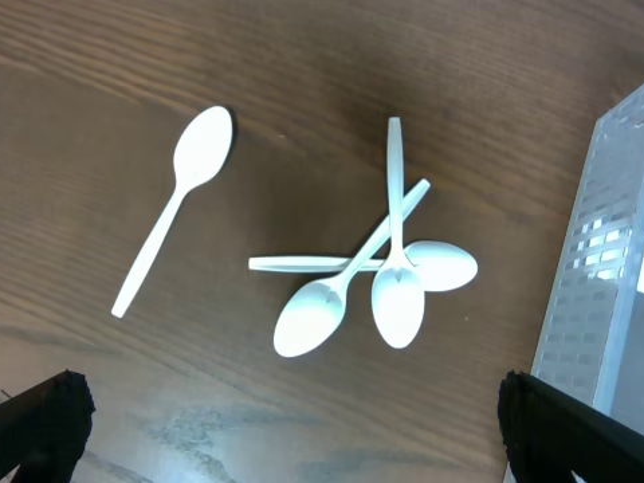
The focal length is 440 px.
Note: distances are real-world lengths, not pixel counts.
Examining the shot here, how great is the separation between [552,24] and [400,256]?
0.248 meters

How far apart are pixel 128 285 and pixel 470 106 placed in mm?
299

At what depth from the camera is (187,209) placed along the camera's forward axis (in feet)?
1.045

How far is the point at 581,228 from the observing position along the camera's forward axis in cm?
32.9

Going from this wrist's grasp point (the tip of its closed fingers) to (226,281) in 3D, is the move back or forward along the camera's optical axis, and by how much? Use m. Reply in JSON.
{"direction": "forward", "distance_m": 0.217}

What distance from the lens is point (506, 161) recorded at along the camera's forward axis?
35.3 centimetres

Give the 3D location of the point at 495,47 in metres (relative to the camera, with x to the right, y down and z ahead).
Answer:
(0.144, -0.162, 0.372)

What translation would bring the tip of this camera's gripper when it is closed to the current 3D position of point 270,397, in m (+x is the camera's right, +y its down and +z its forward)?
(-0.028, 0.075, 0.205)

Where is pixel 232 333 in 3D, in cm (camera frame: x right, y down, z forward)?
(-6.4, 6.5, 30.5)

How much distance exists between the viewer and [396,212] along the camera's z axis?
32.8cm

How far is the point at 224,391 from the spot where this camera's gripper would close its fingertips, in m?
0.223

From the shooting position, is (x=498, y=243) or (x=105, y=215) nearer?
(x=105, y=215)

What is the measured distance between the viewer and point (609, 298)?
260 millimetres

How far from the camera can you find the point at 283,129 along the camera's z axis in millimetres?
339

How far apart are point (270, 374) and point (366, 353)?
7.0 centimetres

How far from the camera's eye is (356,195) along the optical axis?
0.335 m

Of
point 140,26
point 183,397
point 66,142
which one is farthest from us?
point 140,26

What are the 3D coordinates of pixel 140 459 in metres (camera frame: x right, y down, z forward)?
(-0.123, 0.147, 0.283)

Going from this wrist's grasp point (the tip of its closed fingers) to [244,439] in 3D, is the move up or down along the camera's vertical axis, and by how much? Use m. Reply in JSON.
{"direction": "down", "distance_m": 0.101}

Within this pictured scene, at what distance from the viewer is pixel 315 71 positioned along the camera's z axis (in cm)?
35.1

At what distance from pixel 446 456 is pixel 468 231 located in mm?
162

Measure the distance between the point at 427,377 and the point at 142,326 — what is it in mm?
205

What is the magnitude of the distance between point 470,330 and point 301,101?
0.216m

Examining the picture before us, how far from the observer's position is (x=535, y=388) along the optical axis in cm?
8.6

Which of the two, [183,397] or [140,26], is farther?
[140,26]

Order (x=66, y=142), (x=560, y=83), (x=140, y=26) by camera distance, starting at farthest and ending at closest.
(x=560, y=83) → (x=140, y=26) → (x=66, y=142)
